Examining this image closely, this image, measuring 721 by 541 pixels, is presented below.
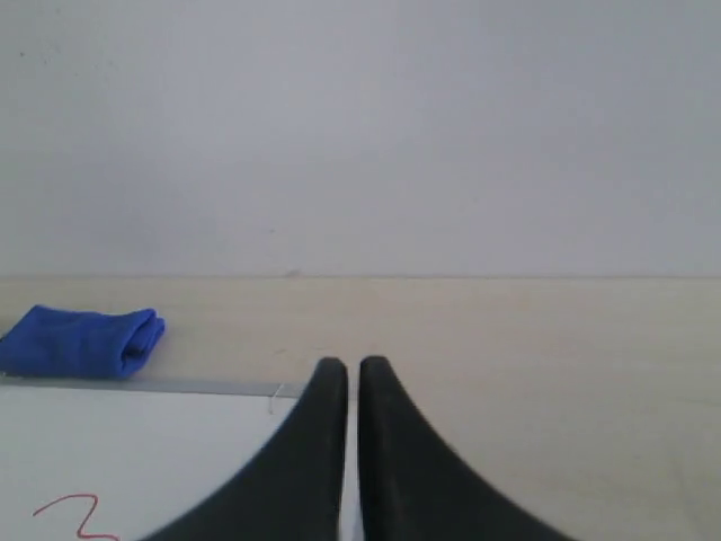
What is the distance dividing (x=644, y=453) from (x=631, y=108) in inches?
11.12

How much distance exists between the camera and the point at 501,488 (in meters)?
0.411

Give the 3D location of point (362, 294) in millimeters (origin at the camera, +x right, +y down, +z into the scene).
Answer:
(4, 53, 622)

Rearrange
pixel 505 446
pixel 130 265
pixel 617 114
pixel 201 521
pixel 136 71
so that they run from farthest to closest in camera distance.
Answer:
pixel 130 265
pixel 136 71
pixel 617 114
pixel 505 446
pixel 201 521

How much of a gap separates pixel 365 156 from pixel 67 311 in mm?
371

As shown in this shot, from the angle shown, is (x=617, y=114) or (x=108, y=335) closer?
(x=617, y=114)

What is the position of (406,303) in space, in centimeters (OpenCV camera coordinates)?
(5.1, 6.1, 60.0)

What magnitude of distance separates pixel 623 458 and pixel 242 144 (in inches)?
17.17

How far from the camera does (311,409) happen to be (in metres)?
0.092

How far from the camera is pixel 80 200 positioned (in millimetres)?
643

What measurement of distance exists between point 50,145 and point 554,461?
58.4 centimetres

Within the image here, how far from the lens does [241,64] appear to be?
51.9cm

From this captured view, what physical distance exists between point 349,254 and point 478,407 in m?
0.226

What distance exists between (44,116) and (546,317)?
557 mm

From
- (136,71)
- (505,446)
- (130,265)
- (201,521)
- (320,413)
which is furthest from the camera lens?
(130,265)

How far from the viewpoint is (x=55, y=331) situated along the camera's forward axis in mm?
575

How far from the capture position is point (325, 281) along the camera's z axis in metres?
0.653

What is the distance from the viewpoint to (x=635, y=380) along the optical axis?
18.84 inches

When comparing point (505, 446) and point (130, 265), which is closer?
point (505, 446)

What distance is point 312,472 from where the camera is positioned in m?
0.073

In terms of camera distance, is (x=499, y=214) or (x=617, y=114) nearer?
(x=617, y=114)

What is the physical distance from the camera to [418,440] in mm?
83

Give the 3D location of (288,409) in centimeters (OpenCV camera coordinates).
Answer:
(-6.2, 14.5, 49.6)
